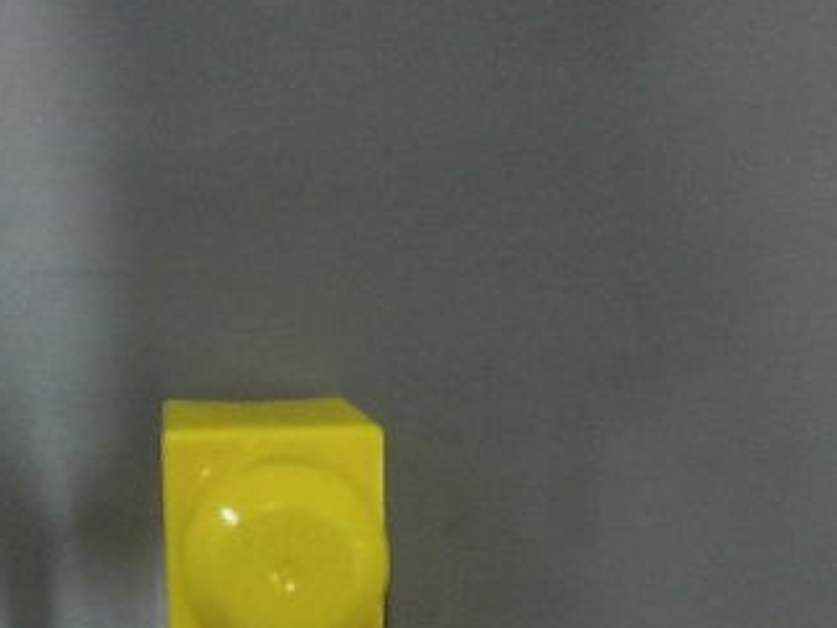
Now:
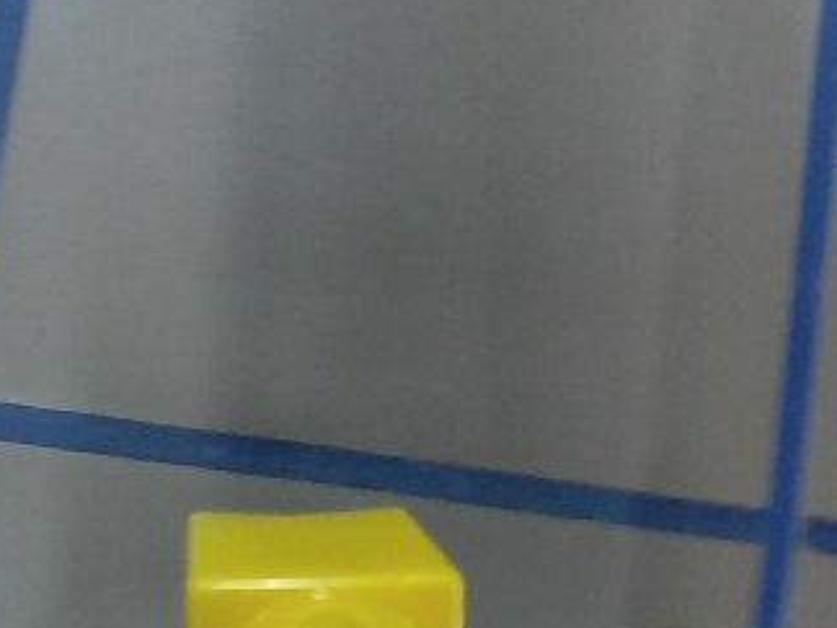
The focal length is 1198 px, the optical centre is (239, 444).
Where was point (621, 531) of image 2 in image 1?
out of view
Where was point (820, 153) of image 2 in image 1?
out of view
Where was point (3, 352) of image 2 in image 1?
out of view
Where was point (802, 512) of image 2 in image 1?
out of view
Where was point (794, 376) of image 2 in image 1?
out of view
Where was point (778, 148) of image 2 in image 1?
out of view
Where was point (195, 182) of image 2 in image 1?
out of view
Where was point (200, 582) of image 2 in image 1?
moved
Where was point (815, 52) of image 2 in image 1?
out of view
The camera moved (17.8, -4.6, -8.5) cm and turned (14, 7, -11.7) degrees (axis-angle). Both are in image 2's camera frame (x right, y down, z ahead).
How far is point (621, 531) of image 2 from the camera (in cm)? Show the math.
Match in image 1: out of view, so can't triangulate
Depth by eye ≈ 33.6 cm
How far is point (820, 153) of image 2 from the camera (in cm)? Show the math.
Match in image 1: out of view, so can't triangulate
Depth by eye ≈ 35.1 cm
